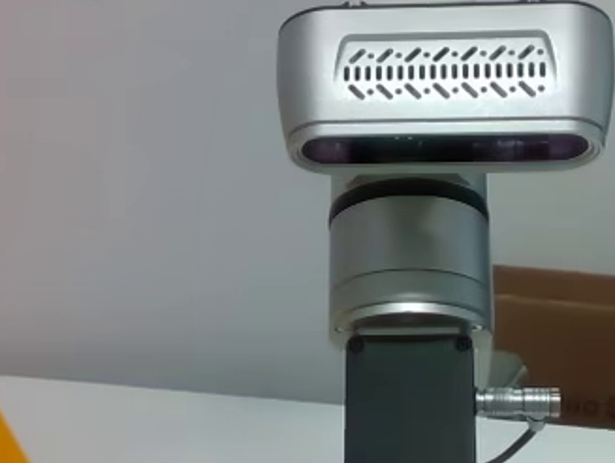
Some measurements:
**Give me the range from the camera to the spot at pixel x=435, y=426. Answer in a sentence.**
The spot at pixel x=435, y=426 lies at roughly 33.3 cm from the camera.

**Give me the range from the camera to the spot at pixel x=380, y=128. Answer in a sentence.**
The spot at pixel x=380, y=128 lies at roughly 29.4 cm from the camera.

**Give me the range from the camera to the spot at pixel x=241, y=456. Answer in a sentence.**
The spot at pixel x=241, y=456 lies at roughly 66.1 cm from the camera.

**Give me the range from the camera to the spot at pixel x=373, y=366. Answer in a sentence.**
The spot at pixel x=373, y=366 lies at roughly 33.9 cm from the camera.

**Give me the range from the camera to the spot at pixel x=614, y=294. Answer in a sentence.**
The spot at pixel x=614, y=294 lies at roughly 284.5 cm from the camera.

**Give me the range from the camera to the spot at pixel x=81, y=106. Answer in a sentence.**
The spot at pixel x=81, y=106 lies at roughly 79.0 cm from the camera.

